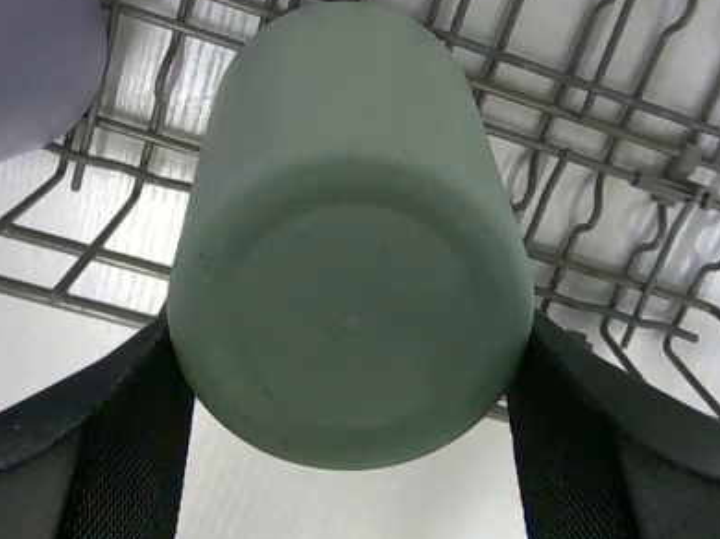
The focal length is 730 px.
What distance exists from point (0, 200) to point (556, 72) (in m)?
0.221

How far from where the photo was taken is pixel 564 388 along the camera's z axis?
0.341 ft

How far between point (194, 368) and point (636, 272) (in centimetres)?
23.3

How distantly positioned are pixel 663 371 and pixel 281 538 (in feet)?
0.635

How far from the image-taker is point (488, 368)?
0.407 ft

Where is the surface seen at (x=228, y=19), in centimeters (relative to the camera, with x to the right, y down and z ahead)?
(-4.8, -9.1, 25.8)

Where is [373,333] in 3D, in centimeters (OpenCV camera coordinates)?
(0.2, 1.0, 11.9)

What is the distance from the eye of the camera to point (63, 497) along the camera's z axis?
0.253 feet

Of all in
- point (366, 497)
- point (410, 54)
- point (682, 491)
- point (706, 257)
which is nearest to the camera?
point (682, 491)

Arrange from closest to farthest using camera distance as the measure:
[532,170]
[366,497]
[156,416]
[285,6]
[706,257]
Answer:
[156,416] → [285,6] → [532,170] → [706,257] → [366,497]

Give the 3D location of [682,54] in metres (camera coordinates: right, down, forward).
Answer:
(0.123, -0.082, 0.272)

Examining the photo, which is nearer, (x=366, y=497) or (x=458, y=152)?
(x=458, y=152)

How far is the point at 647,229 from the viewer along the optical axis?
298 mm

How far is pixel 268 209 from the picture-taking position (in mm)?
110

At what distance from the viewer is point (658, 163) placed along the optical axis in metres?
0.288

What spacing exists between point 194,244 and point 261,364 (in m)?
0.023

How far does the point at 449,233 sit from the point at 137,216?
20.3cm

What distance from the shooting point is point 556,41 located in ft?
0.878

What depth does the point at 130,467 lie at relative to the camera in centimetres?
9.8

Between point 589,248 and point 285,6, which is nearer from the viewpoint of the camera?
point 285,6

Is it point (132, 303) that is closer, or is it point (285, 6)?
point (285, 6)

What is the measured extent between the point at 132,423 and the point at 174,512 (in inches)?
1.22

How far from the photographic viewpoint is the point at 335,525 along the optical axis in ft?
1.151
